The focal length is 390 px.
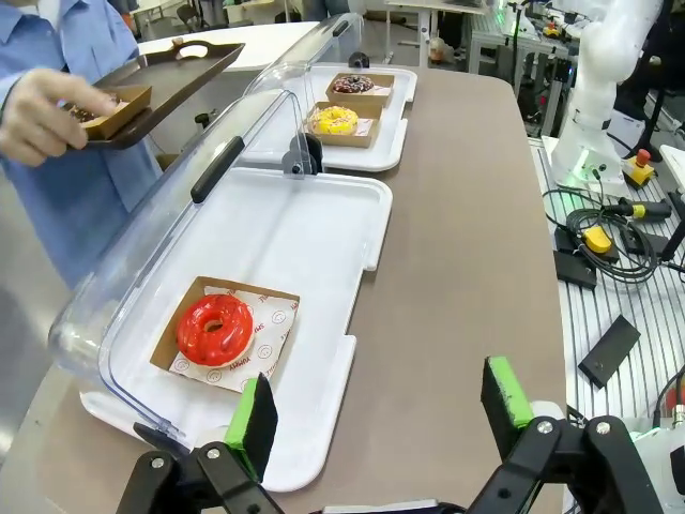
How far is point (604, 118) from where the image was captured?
2.363 ft

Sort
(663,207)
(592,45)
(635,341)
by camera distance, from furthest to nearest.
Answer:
(663,207), (592,45), (635,341)

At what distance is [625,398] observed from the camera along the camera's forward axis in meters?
0.48

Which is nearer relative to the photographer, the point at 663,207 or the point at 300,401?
the point at 300,401

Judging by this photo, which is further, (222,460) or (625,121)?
(625,121)

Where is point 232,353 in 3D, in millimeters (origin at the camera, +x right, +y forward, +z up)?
(-117, 399, -99)

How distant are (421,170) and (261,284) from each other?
345 millimetres

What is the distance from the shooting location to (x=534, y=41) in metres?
1.76

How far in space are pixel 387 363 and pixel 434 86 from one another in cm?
75.6

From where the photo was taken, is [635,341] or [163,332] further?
[635,341]

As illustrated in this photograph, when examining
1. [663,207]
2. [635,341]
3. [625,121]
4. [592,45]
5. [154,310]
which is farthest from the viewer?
[625,121]

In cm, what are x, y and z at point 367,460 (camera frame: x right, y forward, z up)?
(2.6, 34.7, -19.6)

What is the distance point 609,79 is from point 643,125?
1.49 m

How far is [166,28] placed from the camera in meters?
5.28

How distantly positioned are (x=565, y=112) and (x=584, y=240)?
183.8 cm

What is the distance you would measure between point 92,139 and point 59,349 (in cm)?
30.2

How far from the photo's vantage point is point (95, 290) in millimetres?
277

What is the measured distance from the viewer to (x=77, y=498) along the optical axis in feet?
0.99

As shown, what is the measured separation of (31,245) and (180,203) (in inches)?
96.16

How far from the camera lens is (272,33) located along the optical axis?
138.8 centimetres

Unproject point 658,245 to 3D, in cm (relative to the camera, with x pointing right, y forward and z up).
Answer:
(72.8, 67.7, 3.7)

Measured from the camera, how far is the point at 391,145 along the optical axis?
68.4 cm

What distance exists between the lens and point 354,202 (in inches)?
23.10
